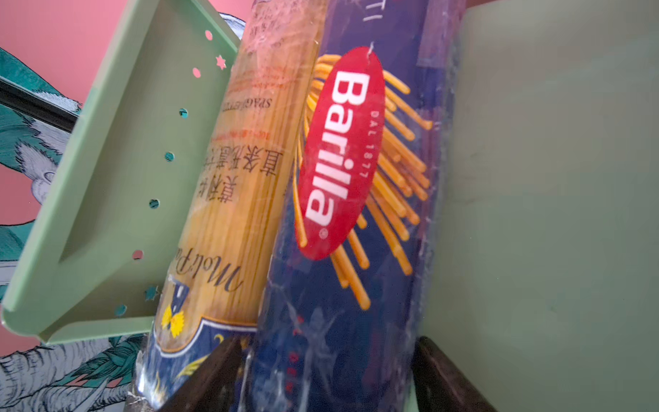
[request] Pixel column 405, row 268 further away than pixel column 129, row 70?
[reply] No
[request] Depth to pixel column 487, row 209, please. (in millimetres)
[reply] 106
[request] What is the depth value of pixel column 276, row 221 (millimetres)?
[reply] 121
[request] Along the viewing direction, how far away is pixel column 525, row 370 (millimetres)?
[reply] 88
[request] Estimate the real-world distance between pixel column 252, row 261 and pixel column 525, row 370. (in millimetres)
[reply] 115
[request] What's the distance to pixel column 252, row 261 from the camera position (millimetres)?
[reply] 113
